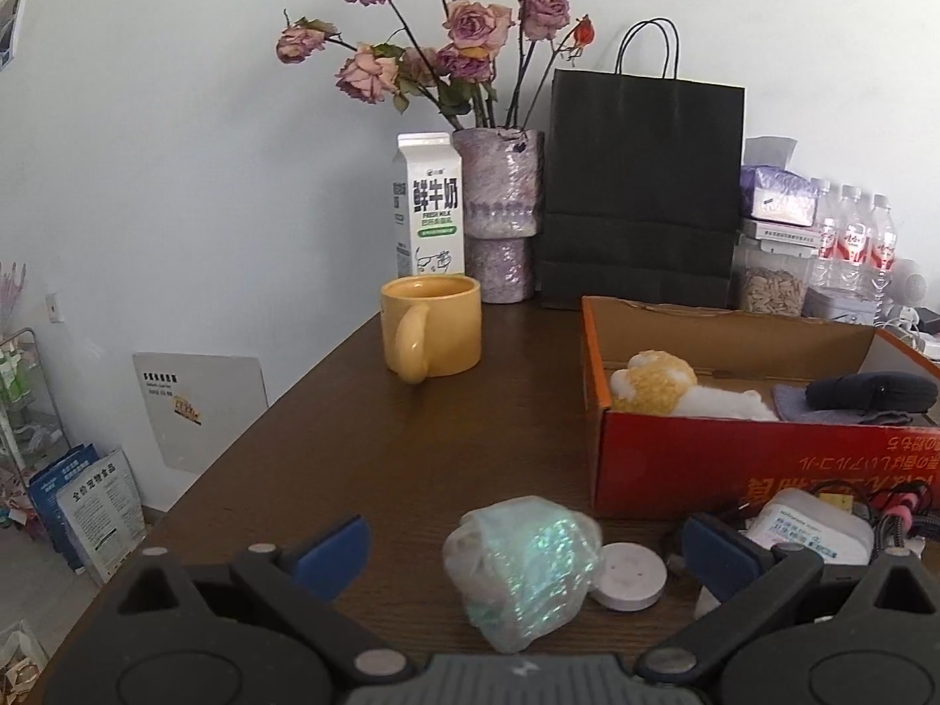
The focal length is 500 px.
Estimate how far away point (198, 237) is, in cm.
77.9
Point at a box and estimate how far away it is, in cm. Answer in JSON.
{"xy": [653, 467], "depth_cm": 25.6}
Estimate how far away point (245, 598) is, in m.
0.078
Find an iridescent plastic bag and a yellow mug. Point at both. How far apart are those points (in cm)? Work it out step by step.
Iridescent plastic bag: pixel (520, 559), depth ~ 17.5 cm
Yellow mug: pixel (431, 314), depth ~ 41.8 cm
Gap in the image plane ~ 15.3 cm
Depth gap = 41.8 - 17.5 = 24.3 cm
Distance = sqrt(gap in the image plane**2 + depth gap**2) = sqrt(15.3**2 + 24.3**2) = 28.7 cm
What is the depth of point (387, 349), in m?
0.438
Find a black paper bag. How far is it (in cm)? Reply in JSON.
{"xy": [641, 173], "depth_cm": 57.7}
